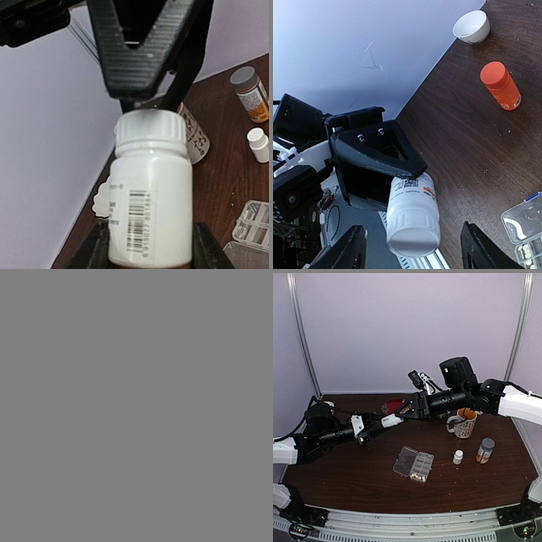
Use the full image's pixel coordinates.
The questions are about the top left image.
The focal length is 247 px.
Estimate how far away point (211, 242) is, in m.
0.074
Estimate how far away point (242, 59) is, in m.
0.744
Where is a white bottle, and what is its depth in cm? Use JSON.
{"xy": [149, 206], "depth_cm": 7.6}
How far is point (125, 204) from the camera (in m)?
0.079
